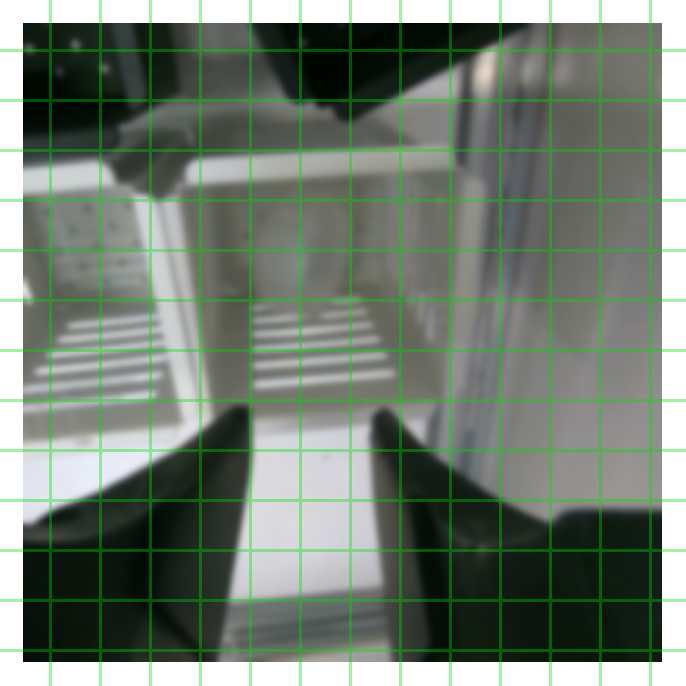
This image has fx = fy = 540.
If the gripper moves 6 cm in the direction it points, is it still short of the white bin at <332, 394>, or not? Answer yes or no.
No.
